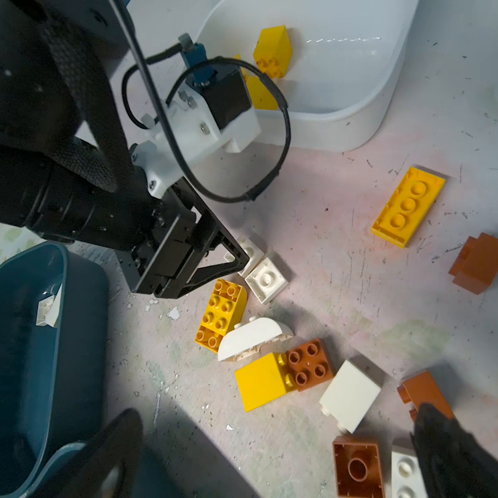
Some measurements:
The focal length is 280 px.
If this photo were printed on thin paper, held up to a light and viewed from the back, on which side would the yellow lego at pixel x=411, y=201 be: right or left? left
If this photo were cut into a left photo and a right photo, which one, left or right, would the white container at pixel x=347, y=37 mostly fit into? right
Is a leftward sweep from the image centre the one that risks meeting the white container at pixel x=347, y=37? no
